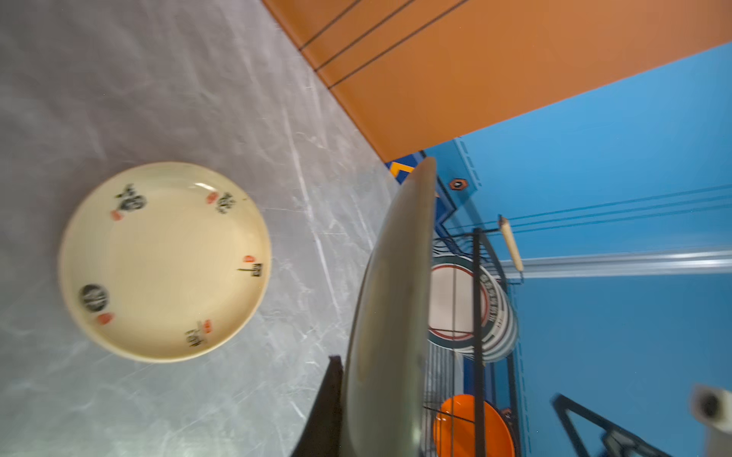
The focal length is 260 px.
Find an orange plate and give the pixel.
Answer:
(467,428)

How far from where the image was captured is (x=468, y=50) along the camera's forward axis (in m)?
0.376

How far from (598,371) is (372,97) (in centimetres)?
86.2

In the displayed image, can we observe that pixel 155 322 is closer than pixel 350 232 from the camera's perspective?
Yes

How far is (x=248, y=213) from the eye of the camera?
26.9 centimetres

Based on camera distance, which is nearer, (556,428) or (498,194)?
(498,194)

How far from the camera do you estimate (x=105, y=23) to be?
21.0 cm

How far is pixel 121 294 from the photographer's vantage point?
0.627 feet

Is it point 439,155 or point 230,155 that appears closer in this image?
point 230,155

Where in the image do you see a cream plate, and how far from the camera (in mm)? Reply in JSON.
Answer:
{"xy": [164, 261], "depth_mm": 216}

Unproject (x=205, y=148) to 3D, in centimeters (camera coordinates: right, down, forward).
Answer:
(-15.4, -7.2, 26.0)

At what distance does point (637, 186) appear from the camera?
20.64 inches

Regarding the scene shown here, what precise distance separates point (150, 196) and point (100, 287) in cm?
7.1

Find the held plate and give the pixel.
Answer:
(391, 316)

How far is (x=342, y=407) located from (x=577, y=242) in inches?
35.61

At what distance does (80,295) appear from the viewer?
16.3cm

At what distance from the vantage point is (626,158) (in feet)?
1.563

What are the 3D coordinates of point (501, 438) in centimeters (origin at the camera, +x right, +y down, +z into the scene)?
(29.6, 41.1, 52.5)

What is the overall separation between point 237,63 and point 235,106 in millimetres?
54

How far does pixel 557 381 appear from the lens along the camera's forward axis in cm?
70.7
